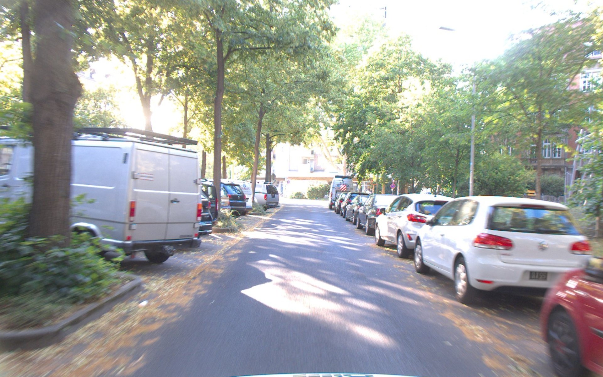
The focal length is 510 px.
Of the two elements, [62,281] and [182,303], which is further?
[182,303]

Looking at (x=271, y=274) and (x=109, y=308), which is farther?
(x=271, y=274)

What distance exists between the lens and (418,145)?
28666 mm

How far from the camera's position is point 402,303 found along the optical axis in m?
6.87

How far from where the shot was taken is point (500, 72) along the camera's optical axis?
11.4m

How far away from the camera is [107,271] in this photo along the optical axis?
647 centimetres

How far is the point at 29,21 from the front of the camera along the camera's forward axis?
5.37m

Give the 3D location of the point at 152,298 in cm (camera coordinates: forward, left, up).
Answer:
(689, 209, -146)

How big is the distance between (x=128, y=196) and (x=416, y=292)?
184 inches

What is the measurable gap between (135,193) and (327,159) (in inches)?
2574

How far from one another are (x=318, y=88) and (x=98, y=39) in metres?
23.1

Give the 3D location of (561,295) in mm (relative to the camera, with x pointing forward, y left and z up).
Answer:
(4438, -2233, -920)

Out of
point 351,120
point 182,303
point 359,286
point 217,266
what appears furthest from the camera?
point 351,120

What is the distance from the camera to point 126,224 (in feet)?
26.2

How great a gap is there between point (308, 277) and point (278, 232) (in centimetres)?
892

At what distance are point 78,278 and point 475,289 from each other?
5.09 m

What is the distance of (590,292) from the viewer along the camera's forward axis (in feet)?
13.4

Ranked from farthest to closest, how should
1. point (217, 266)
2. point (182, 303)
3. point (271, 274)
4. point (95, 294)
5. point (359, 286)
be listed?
point (217, 266) → point (271, 274) → point (359, 286) → point (182, 303) → point (95, 294)

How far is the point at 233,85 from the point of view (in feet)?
90.7

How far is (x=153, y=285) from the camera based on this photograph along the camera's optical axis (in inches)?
298

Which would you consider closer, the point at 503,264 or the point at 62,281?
the point at 62,281

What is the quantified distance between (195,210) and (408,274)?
13.3ft

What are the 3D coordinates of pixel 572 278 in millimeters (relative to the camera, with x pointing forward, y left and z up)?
(4383, -2296, -767)
